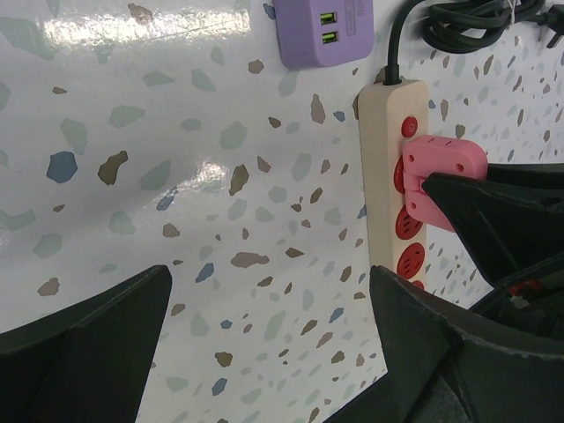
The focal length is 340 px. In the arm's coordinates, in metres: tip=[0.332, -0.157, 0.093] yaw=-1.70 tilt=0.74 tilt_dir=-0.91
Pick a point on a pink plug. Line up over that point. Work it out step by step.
Pink plug: pixel (429, 154)
Spot straight below the gripper: (201, 215)
Error right in the image ≈ 0.142 m
Error up in the image ≈ 0.034 m
Image right, in the arm's axes = (cos(yaw), sin(yaw)) = (cos(-1.70), sin(-1.70)) = (-0.129, -0.992)
Image up, in the arm's axes = (-sin(yaw), cos(yaw)) = (0.992, -0.129)
Move = error right × image right + error up × image up = 0.142 × (-0.129, -0.992) + 0.034 × (0.992, -0.129) = (0.015, -0.145) m
Goal = tip + move = (0.332, -0.157) + (0.015, -0.145) = (0.347, -0.302) m
Distance to move = √(0.015² + (-0.145)²) = 0.146 m
Lined up to begin with (within 0.02 m)? 0.146 ≥ 0.02, so no
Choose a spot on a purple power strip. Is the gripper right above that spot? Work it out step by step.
Purple power strip: pixel (322, 33)
Spot straight below the gripper: (201, 215)
Error right in the image ≈ 0.063 m
Error up in the image ≈ 0.103 m
Image right, in the arm's axes = (cos(yaw), sin(yaw)) = (cos(-1.70), sin(-1.70)) = (-0.129, -0.992)
Image up, in the arm's axes = (-sin(yaw), cos(yaw)) = (0.992, -0.129)
Move = error right × image right + error up × image up = 0.063 × (-0.129, -0.992) + 0.103 × (0.992, -0.129) = (0.094, -0.076) m
Goal = tip + move = (0.332, -0.157) + (0.094, -0.076) = (0.426, -0.233) m
Distance to move = √(0.094² + (-0.076)²) = 0.121 m
Lined up (within 0.02 m)? 0.121 ≥ 0.02, so no
